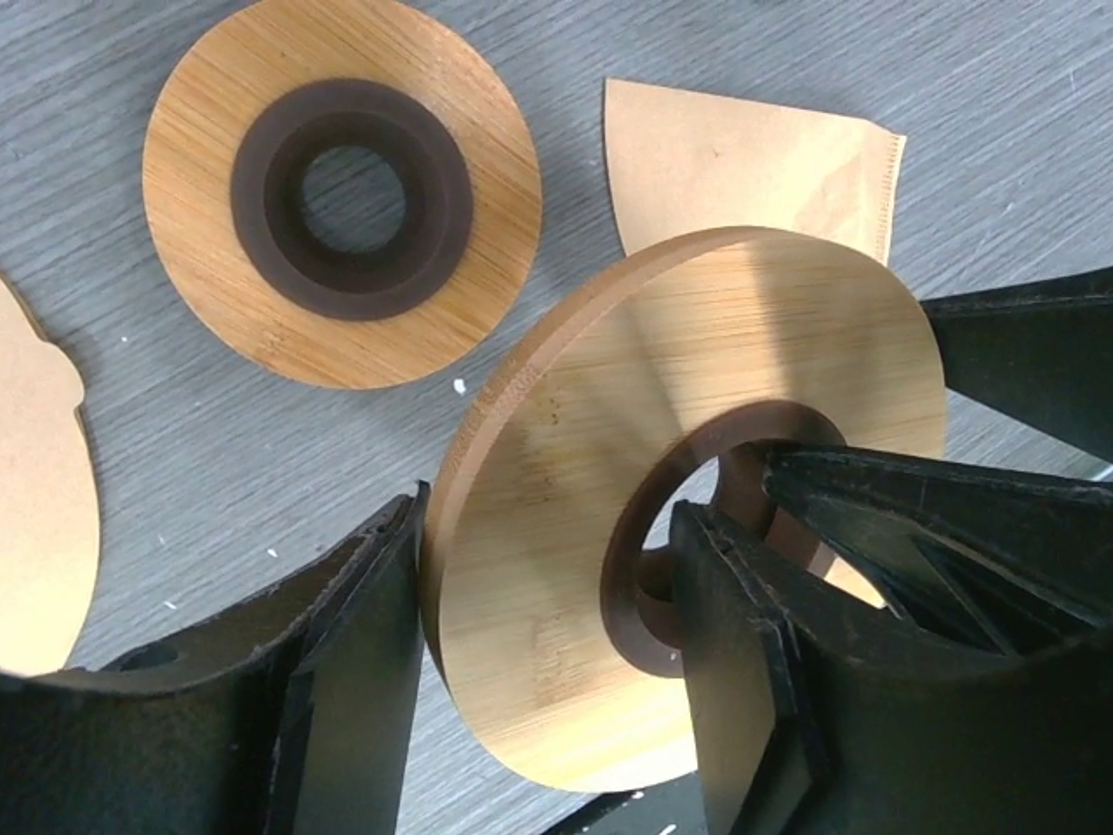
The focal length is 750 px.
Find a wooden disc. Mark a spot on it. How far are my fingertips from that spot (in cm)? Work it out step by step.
Where the fingertips would meet: pixel (555, 512), depth ≈ 14.9 cm
Wooden disc: pixel (293, 47), depth ≈ 17.9 cm
Forward = object depth - fingertip depth = 17.9 - 14.9 = 3.0 cm
Right of the fingertips ≈ -6.4 cm
Down from the fingertips ≈ -10.8 cm
Total distance = √(forward² + right² + down²) = √(3.0² + (-6.4)² + (-10.8)²) = 12.9 cm
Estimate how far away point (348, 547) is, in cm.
11.1
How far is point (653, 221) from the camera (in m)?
0.246
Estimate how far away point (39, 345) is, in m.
0.200
